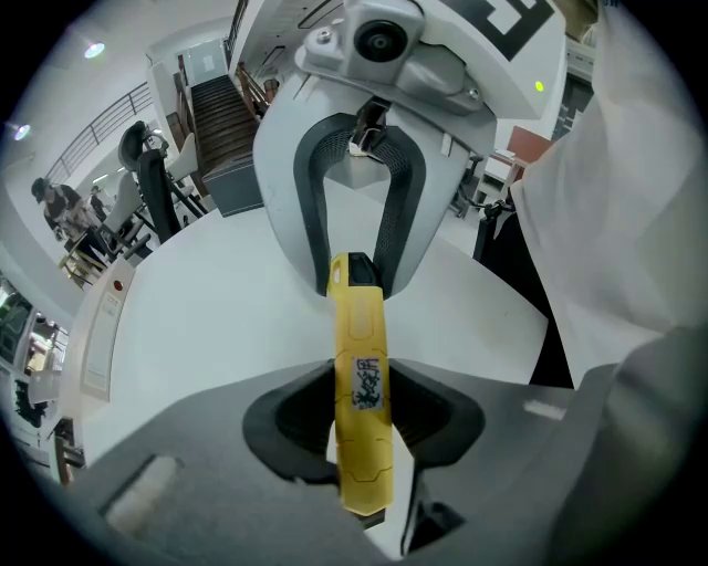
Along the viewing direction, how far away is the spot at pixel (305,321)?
roughly 153 mm
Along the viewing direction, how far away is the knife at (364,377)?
roughly 76 mm
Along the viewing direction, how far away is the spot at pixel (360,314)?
roughly 88 mm
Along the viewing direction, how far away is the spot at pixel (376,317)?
roughly 87 mm
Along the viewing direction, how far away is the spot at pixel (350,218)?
roughly 247 mm
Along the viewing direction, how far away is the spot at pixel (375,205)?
roughly 267 mm
